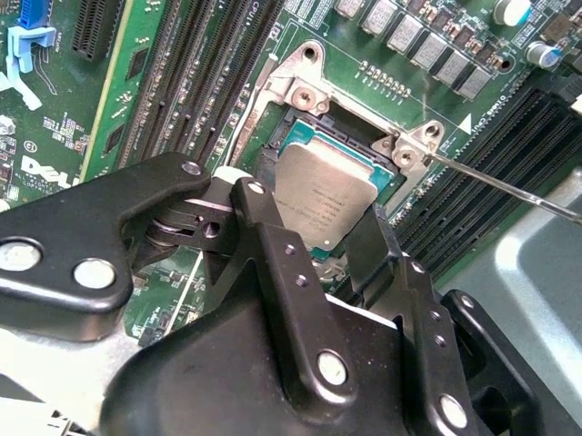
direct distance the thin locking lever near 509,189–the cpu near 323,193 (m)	0.066
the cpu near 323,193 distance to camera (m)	0.145
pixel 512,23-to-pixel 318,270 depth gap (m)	0.063
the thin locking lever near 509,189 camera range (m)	0.103
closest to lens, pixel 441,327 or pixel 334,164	pixel 441,327
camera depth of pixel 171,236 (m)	0.103
